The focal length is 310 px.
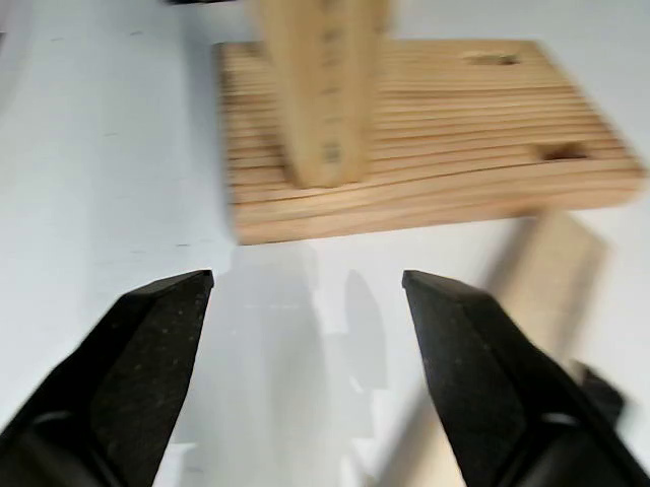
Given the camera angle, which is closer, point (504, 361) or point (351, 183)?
point (504, 361)

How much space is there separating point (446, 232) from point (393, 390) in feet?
0.298

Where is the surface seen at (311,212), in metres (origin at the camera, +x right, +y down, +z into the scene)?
(-0.004, -0.025, 0.157)

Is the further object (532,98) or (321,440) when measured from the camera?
(532,98)

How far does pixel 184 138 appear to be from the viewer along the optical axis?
0.619 feet

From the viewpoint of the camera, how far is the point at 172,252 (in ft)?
0.517

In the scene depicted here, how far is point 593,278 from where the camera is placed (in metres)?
0.153

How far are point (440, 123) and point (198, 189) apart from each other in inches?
5.78

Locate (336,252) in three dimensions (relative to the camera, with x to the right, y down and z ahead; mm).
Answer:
(9, -5, 166)

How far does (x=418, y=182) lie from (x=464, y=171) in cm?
2.7

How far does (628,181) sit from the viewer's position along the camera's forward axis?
0.575 ft

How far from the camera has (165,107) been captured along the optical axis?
0.199 metres

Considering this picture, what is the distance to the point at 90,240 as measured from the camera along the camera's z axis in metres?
0.158

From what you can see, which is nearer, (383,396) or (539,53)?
(383,396)

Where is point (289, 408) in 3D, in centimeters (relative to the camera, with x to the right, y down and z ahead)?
(-1.3, 6.5, 13.5)

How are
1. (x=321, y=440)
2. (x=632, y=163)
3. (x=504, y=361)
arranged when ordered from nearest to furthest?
(x=504, y=361)
(x=321, y=440)
(x=632, y=163)

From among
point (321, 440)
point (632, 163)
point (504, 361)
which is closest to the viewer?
point (504, 361)

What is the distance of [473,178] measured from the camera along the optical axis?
0.169 m

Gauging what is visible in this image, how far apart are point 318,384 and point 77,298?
0.392ft

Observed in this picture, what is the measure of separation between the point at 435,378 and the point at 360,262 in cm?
9.1

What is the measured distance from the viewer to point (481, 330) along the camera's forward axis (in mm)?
61

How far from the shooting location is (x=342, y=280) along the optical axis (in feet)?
0.524

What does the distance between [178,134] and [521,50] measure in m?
0.252
